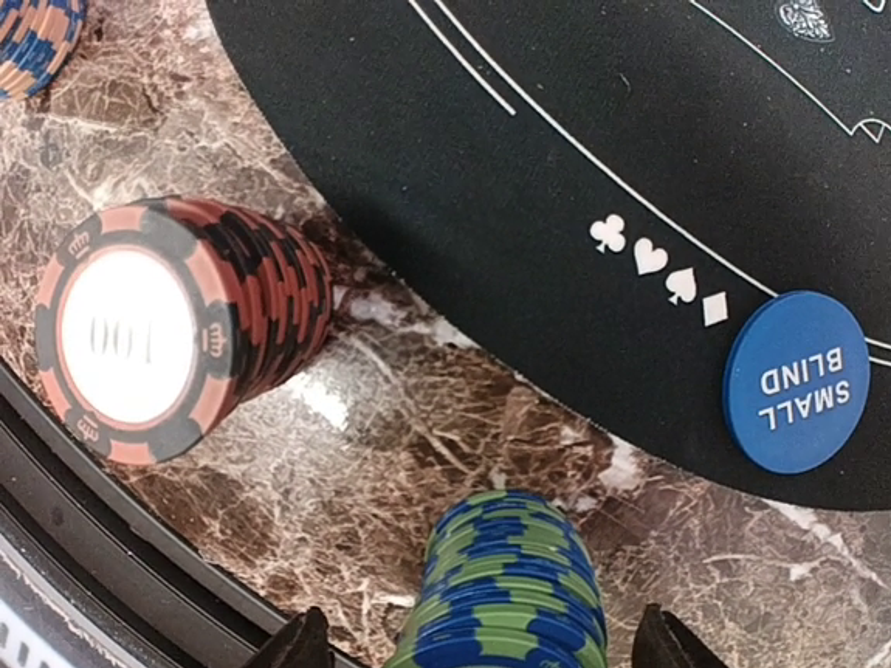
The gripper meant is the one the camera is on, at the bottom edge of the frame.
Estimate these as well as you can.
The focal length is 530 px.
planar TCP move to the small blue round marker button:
Right by 8 centimetres and up by 3 centimetres.
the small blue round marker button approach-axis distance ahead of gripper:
5 centimetres.
